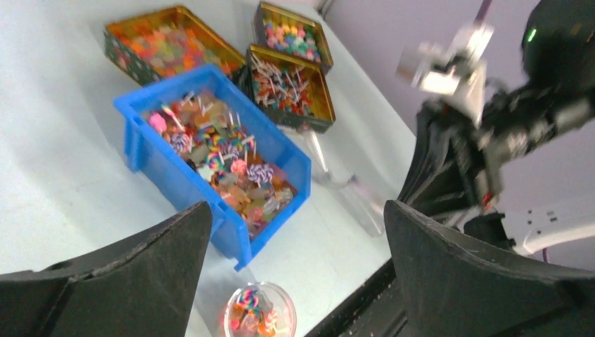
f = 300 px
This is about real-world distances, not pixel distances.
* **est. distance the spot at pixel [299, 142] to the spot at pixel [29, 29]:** 46.0 centimetres
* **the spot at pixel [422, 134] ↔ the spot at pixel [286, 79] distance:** 42.8 centimetres
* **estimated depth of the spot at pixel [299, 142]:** 59.6 centimetres
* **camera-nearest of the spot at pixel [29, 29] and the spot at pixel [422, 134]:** the spot at pixel [422, 134]
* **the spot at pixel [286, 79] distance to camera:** 65.3 centimetres
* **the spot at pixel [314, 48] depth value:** 77.0 centimetres
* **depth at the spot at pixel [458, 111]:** 25.2 centimetres
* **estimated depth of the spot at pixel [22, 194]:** 34.3 centimetres
